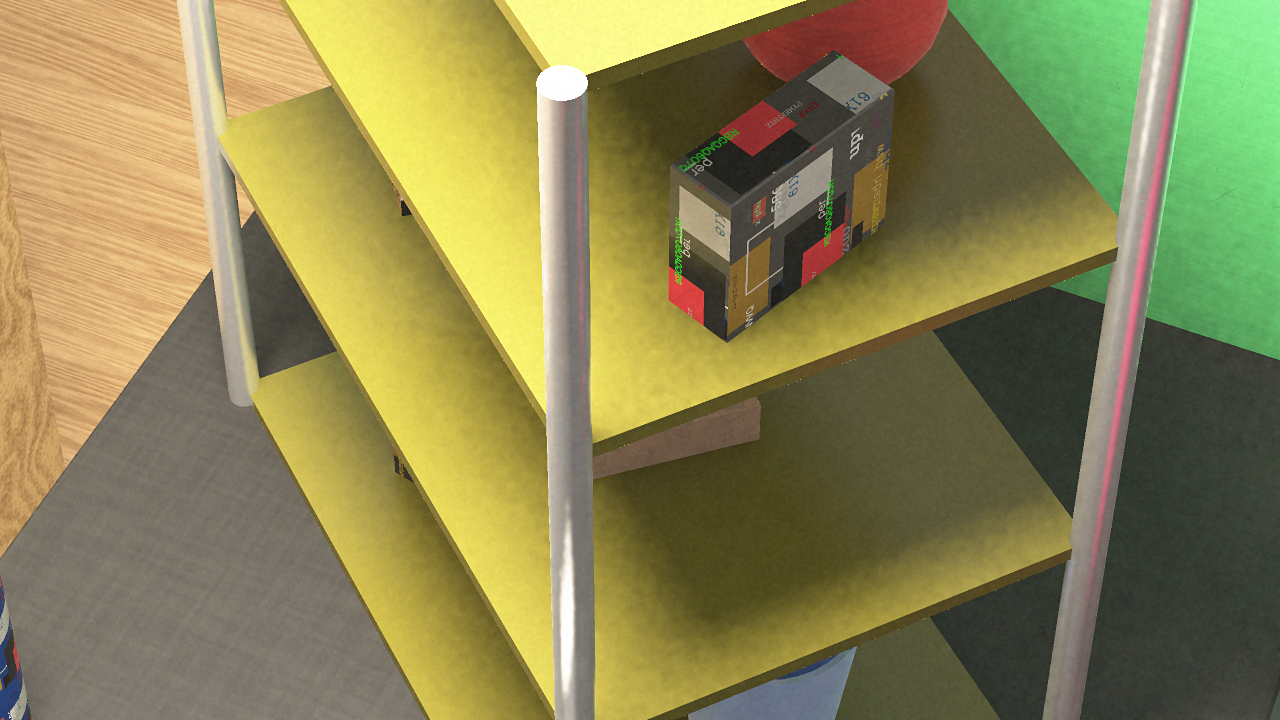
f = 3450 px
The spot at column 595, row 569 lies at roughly 1.40 m from the camera.
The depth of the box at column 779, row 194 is 1.21 m.
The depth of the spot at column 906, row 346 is 1.48 m.
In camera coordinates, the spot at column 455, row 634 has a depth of 1.60 m.
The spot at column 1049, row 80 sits 1.66 m from the camera.
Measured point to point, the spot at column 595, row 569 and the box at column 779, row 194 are 0.25 m apart.
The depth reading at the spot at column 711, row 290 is 1.23 m.
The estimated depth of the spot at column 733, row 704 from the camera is 1.48 m.
